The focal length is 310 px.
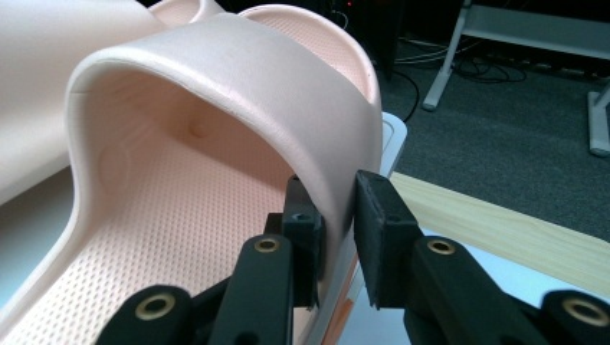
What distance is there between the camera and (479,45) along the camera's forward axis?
6.217ft

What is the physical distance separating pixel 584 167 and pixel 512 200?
0.405m

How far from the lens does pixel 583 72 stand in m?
1.745

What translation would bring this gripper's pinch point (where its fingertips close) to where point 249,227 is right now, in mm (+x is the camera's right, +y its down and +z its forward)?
(-38, 23, 52)

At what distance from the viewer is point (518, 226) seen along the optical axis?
0.394 m

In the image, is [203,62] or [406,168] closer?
[203,62]

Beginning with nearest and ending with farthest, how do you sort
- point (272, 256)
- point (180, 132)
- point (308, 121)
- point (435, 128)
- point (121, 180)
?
point (272, 256)
point (308, 121)
point (121, 180)
point (180, 132)
point (435, 128)

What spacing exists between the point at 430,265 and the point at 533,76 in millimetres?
2224

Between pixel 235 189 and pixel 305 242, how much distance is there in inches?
4.18

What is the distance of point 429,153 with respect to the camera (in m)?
1.405

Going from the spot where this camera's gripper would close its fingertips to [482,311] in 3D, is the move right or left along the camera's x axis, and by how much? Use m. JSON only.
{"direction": "right", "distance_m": 0.019}

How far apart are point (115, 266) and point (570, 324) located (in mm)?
142

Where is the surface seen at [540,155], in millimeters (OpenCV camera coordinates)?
(1038, -72, 1367)

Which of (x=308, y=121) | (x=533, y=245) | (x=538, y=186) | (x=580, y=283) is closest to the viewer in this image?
(x=308, y=121)

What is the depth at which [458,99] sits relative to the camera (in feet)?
5.453

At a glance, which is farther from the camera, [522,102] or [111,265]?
[522,102]

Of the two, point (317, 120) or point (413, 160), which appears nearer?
point (317, 120)

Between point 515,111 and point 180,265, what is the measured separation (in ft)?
6.116

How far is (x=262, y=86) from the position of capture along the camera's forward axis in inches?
3.27

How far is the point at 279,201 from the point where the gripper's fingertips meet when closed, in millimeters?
65

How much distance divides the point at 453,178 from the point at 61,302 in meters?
1.384

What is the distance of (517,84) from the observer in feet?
5.707

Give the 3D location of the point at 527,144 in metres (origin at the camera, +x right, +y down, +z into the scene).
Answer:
(1.015, -0.127, 1.415)

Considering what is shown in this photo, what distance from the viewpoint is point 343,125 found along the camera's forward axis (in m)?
0.103

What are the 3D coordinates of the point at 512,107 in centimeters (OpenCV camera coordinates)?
(107.6, -33.7, 160.5)

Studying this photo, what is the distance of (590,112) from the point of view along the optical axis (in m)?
1.492

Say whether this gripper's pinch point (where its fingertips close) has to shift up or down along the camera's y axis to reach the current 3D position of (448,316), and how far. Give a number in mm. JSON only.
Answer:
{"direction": "down", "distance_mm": 17}
